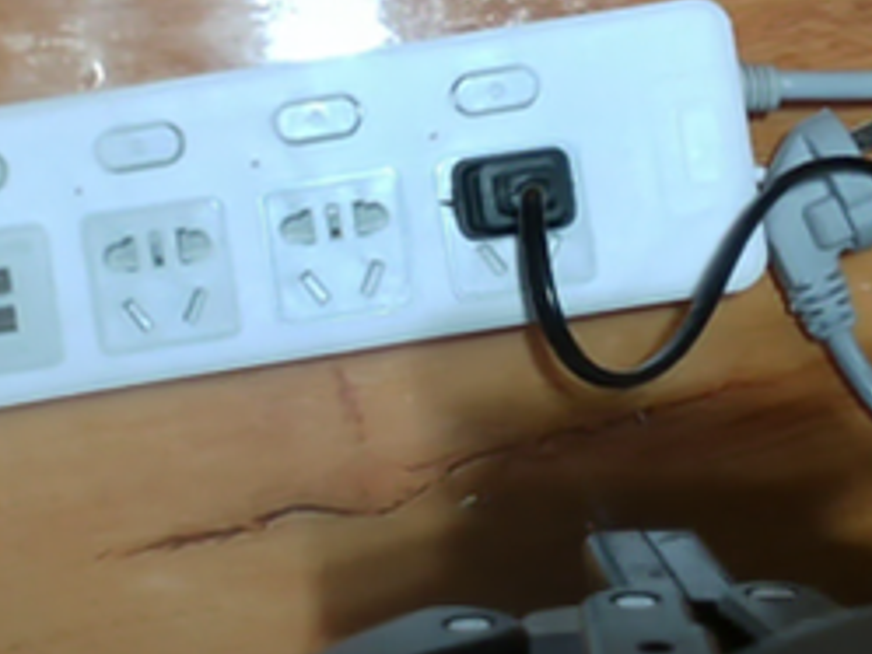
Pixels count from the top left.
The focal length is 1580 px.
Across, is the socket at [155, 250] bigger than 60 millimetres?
no

